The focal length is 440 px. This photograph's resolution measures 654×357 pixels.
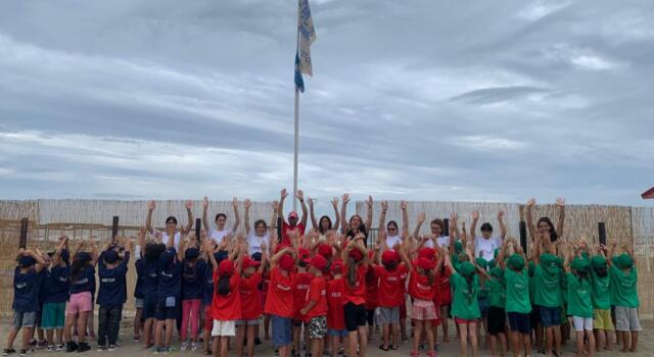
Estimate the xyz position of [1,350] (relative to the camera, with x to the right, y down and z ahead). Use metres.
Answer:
(-5.62, 2.97, 7.62)

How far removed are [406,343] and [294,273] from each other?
280 centimetres

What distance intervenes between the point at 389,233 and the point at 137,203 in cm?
633

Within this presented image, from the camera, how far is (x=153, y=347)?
753cm

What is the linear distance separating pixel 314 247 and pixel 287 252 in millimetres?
476

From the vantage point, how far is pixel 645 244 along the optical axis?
10703 millimetres

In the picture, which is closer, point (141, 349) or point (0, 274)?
point (141, 349)

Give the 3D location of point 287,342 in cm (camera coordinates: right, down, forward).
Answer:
(-56, 235, 632)

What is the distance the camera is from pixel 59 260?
738cm

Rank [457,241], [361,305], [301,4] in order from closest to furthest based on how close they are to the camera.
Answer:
[361,305]
[457,241]
[301,4]

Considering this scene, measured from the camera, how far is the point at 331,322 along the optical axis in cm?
654

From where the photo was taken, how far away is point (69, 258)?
7840mm

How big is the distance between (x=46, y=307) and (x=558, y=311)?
828 centimetres

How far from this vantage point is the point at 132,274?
11469mm

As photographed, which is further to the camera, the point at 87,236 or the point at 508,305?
the point at 87,236

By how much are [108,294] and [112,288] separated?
0.12 m

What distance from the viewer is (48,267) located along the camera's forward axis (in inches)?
293

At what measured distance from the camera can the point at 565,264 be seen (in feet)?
23.0

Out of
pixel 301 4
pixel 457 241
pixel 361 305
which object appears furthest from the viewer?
pixel 301 4

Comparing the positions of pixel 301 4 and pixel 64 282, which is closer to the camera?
pixel 64 282

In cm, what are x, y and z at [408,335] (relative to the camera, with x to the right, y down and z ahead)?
(159, 307, 862)

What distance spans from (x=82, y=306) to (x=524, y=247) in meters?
9.19

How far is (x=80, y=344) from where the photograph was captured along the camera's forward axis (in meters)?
7.33
